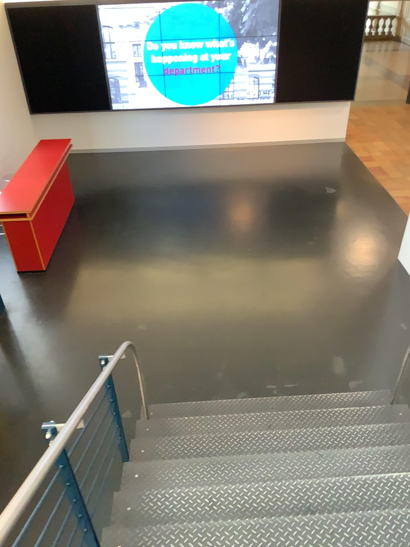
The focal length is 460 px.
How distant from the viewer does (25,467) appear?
354 cm

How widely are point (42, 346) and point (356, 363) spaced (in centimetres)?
317

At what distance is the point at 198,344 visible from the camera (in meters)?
4.72

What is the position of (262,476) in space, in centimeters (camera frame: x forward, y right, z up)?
(271, 35, -124)

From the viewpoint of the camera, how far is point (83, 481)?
2402mm

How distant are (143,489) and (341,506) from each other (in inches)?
43.1

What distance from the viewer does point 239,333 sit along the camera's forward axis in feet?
15.9

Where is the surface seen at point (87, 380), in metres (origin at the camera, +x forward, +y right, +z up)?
(4.30, -1.10, -1.06)

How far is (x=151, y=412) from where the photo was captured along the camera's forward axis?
3807 millimetres

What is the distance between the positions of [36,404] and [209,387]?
5.17 feet

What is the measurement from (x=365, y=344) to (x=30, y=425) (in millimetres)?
3270

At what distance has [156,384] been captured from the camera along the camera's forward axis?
4266 mm

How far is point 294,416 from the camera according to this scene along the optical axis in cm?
354

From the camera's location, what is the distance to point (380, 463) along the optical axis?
2791mm

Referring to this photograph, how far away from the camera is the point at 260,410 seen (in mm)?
3715

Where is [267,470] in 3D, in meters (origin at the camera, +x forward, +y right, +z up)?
(2.79, 0.38, -1.24)

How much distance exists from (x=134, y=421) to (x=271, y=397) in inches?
47.0
